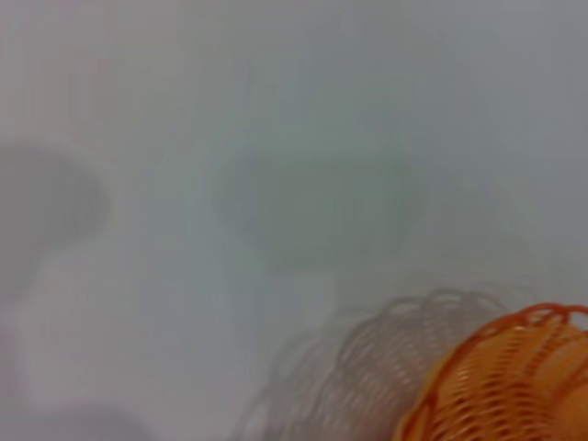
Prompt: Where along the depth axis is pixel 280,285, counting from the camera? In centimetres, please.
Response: Roughly 22.4 cm.

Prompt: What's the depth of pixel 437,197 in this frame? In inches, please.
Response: Roughly 11.5 in.

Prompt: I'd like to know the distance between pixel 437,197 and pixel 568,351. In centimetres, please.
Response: Roughly 9.5 cm.

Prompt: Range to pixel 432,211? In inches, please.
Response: Roughly 11.3 in.

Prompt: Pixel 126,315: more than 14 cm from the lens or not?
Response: Yes.

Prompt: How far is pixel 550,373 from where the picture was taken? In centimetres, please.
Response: Roughly 26.4 cm.

